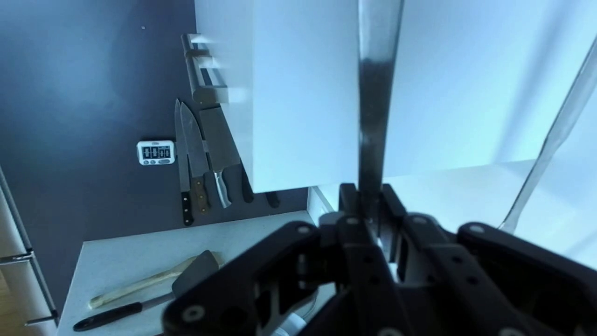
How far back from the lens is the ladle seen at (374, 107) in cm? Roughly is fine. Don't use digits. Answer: Thirteen centimetres
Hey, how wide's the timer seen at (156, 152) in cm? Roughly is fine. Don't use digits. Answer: Nine centimetres
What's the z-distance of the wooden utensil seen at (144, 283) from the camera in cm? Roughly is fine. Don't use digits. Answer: Eighty centimetres
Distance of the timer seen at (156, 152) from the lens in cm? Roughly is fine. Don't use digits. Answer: Eighty-seven centimetres
